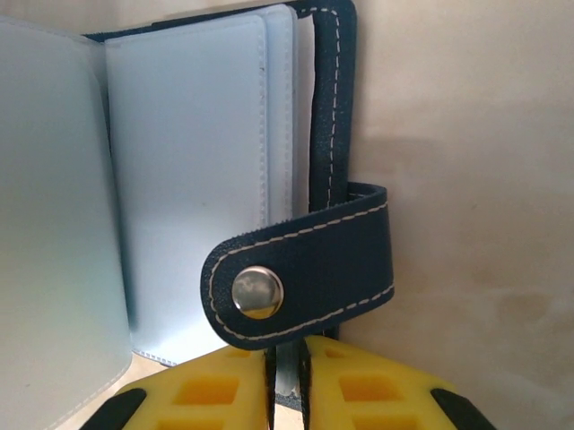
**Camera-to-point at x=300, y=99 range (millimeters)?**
77 mm

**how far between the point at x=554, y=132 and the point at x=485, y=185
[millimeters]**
15 mm

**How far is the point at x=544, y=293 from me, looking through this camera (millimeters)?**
71 mm

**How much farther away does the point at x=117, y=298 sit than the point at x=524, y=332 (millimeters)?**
31 mm

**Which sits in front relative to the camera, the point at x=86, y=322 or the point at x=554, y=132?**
the point at x=554, y=132

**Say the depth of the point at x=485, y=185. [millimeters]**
73 mm

